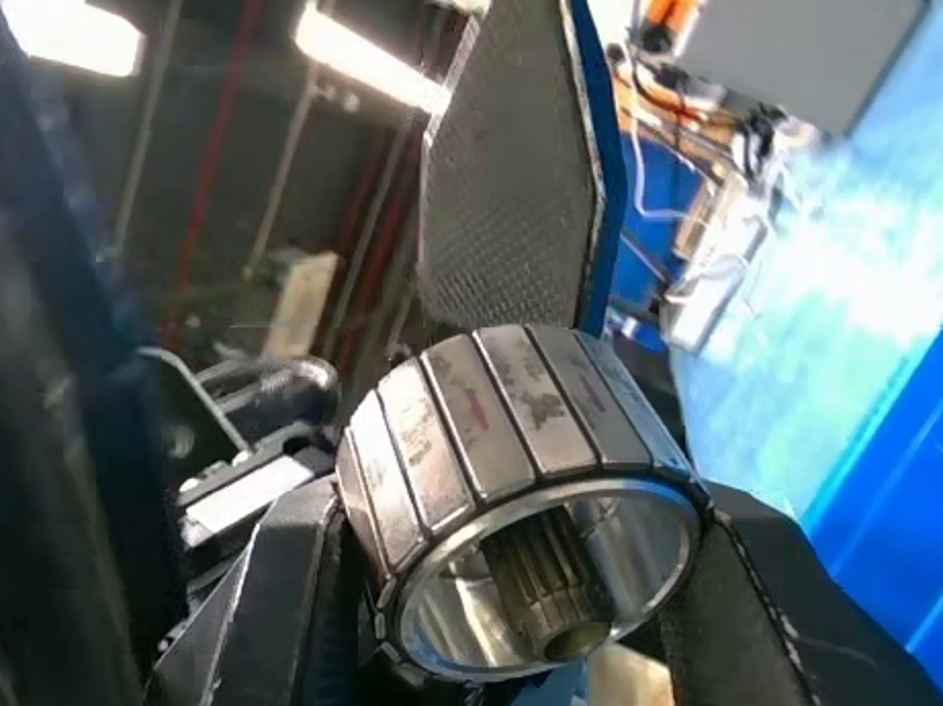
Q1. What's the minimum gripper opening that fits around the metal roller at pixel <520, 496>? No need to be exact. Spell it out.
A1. Three centimetres.

